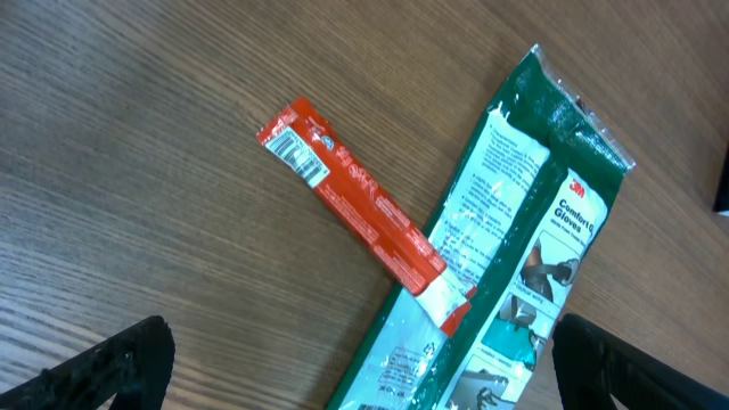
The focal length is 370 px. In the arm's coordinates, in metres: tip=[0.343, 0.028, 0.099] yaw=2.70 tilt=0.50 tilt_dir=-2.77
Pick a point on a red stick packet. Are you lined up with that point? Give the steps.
Red stick packet: at (297, 137)
Where the gripper would land: (289, 247)
Gap right in the picture: about 0.004 m
Gap up in the picture: about 0.059 m
Picture right, in the arm's axes = (cos(yaw), sin(yaw)) = (cos(2.70), sin(2.70)) = (-0.904, 0.427)
Picture up, in the arm's axes = (-sin(yaw), cos(yaw)) = (-0.427, -0.904)
Move = gap right * picture right + gap up * picture up = 0.004 * (-0.904, 0.427) + 0.059 * (-0.427, -0.904) = (-0.029, -0.052) m
New position = tip + move = (0.343, 0.028) + (-0.029, -0.052) = (0.314, -0.024) m
Length of the move = sqrt((-0.029)^2 + (-0.052)^2) = 0.060 m
Lined up (within 0.02 m)? 0.060 >= 0.02, so no
